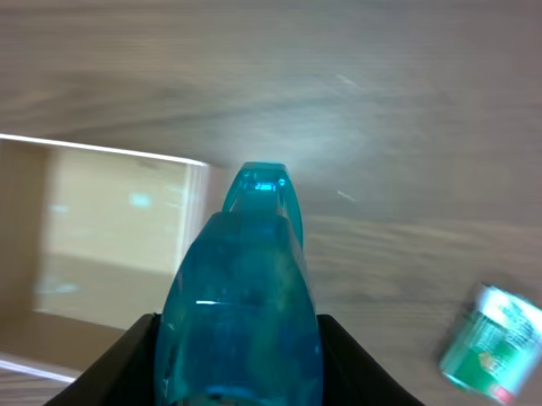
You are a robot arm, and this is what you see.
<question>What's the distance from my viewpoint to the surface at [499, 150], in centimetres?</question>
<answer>35.8 centimetres</answer>
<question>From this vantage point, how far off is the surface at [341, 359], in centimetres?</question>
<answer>7.1 centimetres</answer>
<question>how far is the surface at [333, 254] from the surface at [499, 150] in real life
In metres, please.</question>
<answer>0.179 metres</answer>
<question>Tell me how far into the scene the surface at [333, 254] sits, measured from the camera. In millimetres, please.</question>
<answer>368 millimetres</answer>
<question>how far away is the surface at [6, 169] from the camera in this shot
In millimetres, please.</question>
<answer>296 millimetres</answer>
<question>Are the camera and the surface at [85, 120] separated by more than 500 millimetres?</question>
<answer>No</answer>
